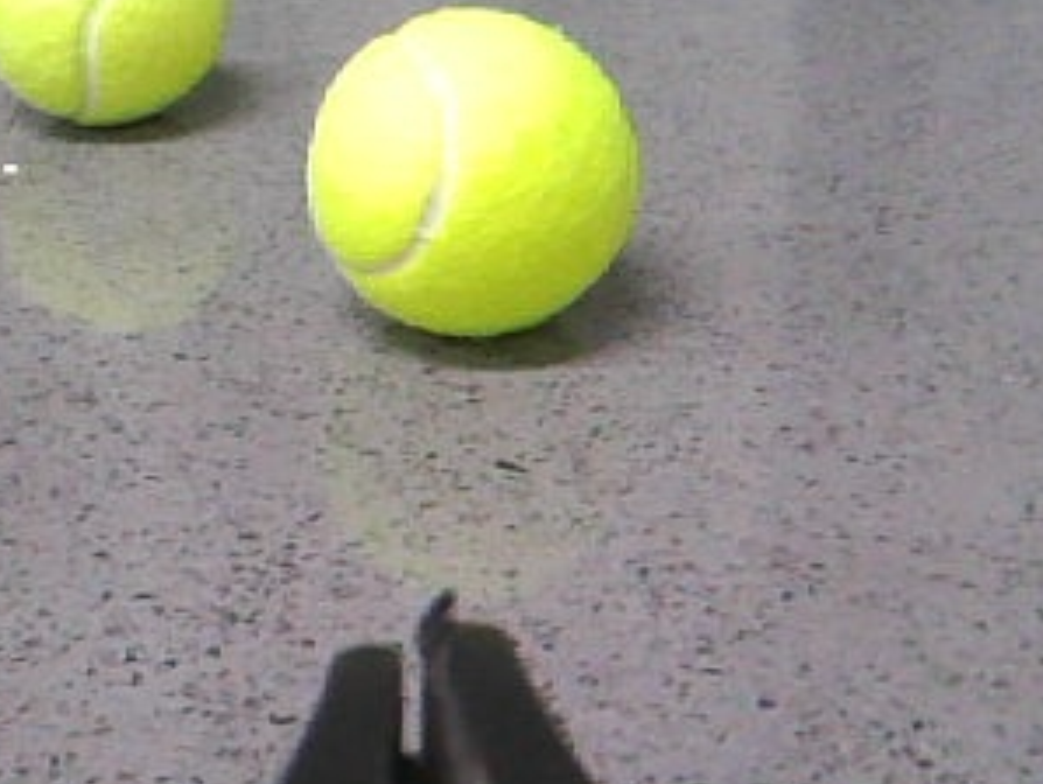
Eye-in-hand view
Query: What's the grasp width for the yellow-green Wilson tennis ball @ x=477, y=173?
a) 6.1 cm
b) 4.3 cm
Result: a) 6.1 cm
